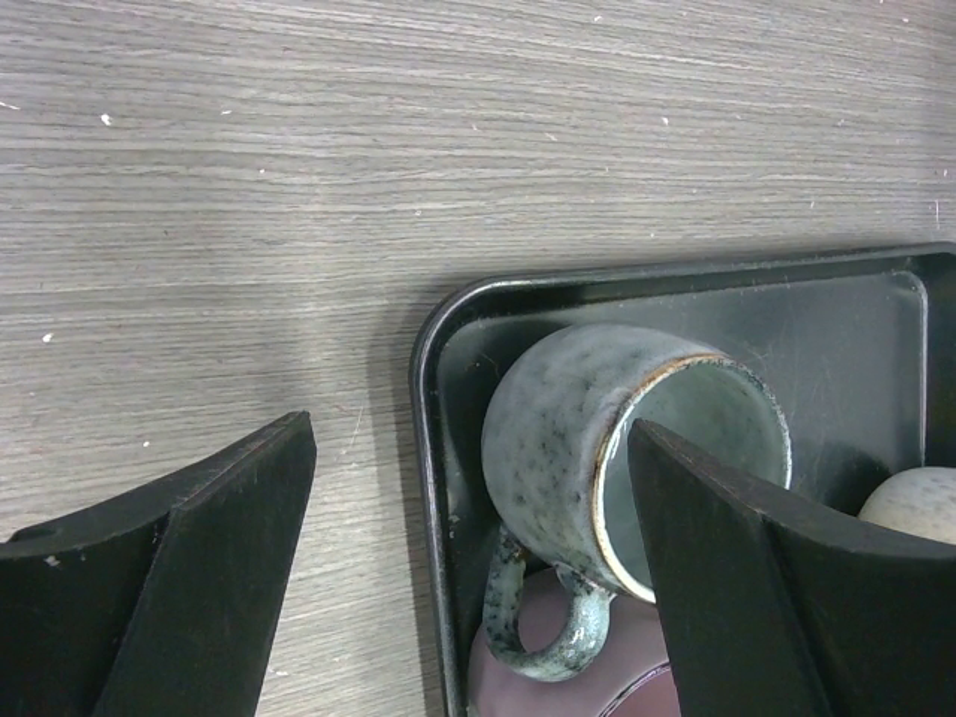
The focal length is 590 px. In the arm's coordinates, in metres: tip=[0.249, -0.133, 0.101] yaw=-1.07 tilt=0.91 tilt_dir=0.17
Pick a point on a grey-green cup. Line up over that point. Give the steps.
Grey-green cup: at (565, 407)
Going straight down, the gripper lands at: (385, 395)
Gap right in the image ≈ 0.038 m
Gap up in the image ≈ 0.002 m
Image right, in the arm's axes = (cos(yaw), sin(yaw)) = (cos(-1.07), sin(-1.07)) = (0.480, -0.877)
Image up, in the arm's axes = (-sin(yaw), cos(yaw)) = (0.877, 0.480)
Move = gap right × image right + gap up × image up = 0.038 × (0.480, -0.877) + 0.002 × (0.877, 0.480) = (0.020, -0.032) m
New position = tip + move = (0.249, -0.133) + (0.020, -0.032) = (0.269, -0.165) m
Distance to move = √(0.020² + (-0.032)²) = 0.038 m
Lined up before moving (within 0.02 m)? 0.038 ≥ 0.02, so no
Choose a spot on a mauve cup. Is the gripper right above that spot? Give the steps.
Mauve cup: at (629, 683)
Going straight down, the gripper lands at: (385, 395)
Gap right in the image ≈ 0.056 m
Gap up in the image ≈ -0.082 m
Image right, in the arm's axes = (cos(yaw), sin(yaw)) = (cos(-1.07), sin(-1.07)) = (0.480, -0.877)
Image up, in the arm's axes = (-sin(yaw), cos(yaw)) = (0.877, 0.480)
Move = gap right × image right + gap up × image up = 0.056 × (0.480, -0.877) + (-0.082) × (0.877, 0.480) = (-0.045, -0.088) m
New position = tip + move = (0.249, -0.133) + (-0.045, -0.088) = (0.204, -0.221) m
Distance to move = √((-0.045)² + (-0.088)²) = 0.099 m
Lined up (within 0.02 m)? 0.099 ≥ 0.02, so no
